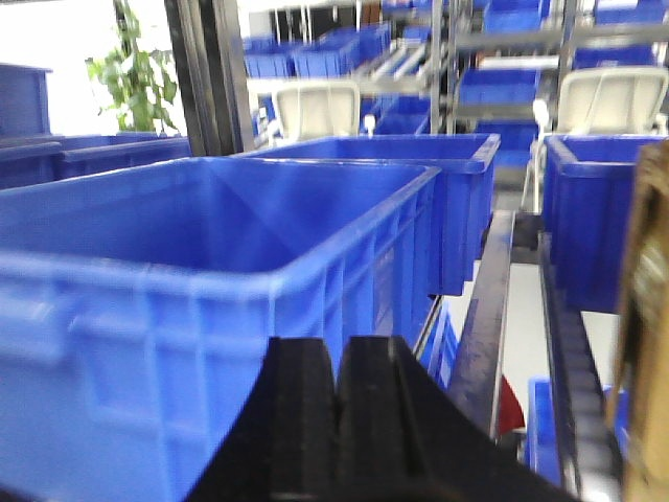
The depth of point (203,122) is 0.91 m.
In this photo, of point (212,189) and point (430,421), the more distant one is point (212,189).
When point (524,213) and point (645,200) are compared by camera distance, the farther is point (524,213).
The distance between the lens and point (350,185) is 0.61 m.
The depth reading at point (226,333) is 0.22 m.
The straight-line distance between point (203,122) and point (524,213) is 0.63 m.
